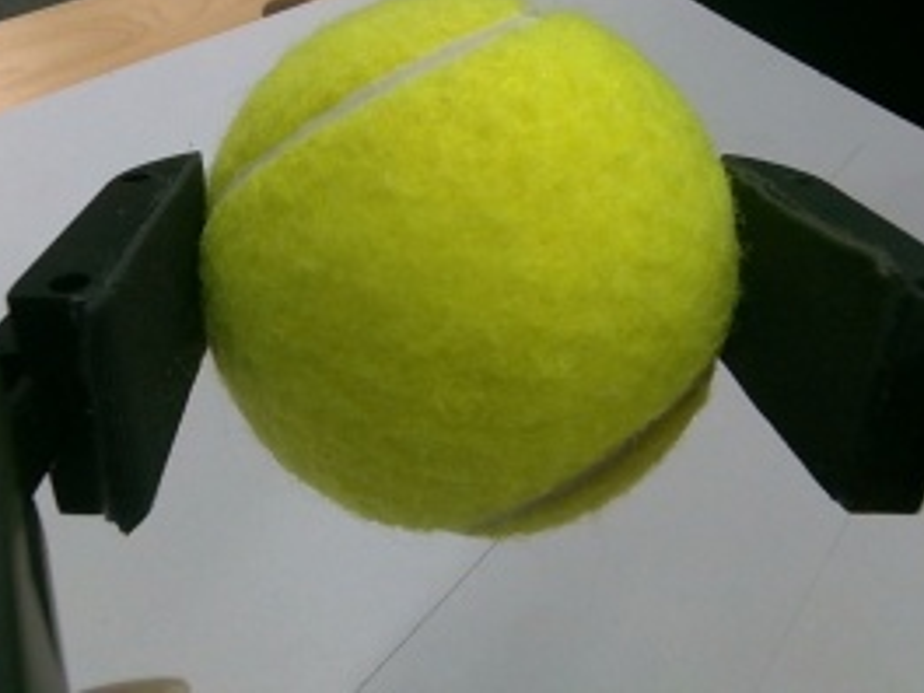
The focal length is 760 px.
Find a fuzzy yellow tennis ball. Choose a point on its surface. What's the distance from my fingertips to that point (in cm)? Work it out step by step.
Where the fingertips would meet: at (442, 240), depth ≈ 10.8 cm
Fuzzy yellow tennis ball: at (474, 257), depth ≈ 7.8 cm
Ahead = object depth − fingertip depth = 7.8 − 10.8 = -3.0 cm
Right of the fingertips ≈ 0.2 cm
Down from the fingertips ≈ 0.3 cm
Total distance = √(ahead² + right² + down²) = √((-3.0)² + 0.2² + 0.3²) = 3.0 cm
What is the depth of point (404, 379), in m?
0.08
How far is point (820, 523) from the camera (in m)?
0.30
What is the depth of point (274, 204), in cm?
8.6
